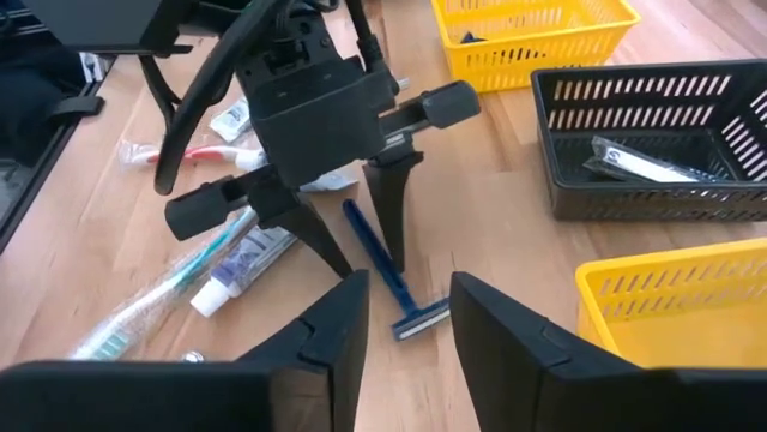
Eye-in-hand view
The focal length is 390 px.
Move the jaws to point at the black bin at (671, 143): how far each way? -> 21.3 cm right and 0.6 cm up.
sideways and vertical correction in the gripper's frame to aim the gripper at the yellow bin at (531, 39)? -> 11.0 cm right and 8.2 cm up.
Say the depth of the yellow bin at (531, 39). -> 31.1 cm.
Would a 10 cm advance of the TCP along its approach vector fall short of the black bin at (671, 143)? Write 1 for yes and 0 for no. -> 1
